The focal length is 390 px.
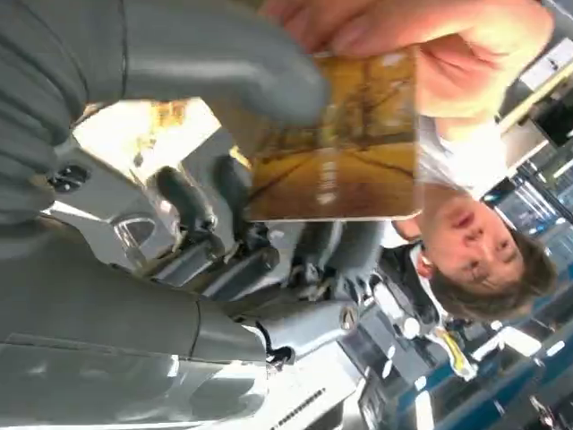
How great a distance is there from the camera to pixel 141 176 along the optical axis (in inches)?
21.59

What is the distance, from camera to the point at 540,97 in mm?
2461

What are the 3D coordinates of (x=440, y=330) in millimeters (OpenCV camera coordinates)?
(771, 578, 1875)

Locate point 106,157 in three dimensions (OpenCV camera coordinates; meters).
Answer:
(-0.236, -0.076, 0.534)

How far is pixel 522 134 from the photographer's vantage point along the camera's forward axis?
2670 millimetres

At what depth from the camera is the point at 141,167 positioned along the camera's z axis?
0.546 m

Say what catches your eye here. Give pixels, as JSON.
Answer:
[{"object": "card", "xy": [343, 157]}]

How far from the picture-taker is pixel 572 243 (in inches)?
172.21

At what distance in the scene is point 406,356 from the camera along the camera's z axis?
508.5 centimetres

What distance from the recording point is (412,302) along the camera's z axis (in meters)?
1.897

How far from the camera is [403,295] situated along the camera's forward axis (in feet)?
6.305
